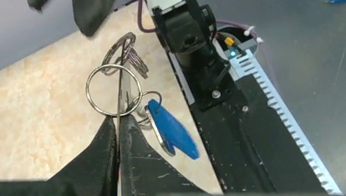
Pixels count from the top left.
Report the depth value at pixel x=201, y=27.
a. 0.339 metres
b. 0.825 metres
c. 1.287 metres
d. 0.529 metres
d. 0.529 metres
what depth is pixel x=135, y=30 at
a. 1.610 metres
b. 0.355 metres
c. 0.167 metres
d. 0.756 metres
d. 0.756 metres
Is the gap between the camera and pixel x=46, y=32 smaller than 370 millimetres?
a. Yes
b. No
b. No
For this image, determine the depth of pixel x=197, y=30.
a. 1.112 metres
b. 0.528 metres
b. 0.528 metres
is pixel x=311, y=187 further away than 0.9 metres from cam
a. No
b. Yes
a. No
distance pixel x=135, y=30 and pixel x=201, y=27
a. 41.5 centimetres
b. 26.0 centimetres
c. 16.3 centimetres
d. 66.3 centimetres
b. 26.0 centimetres
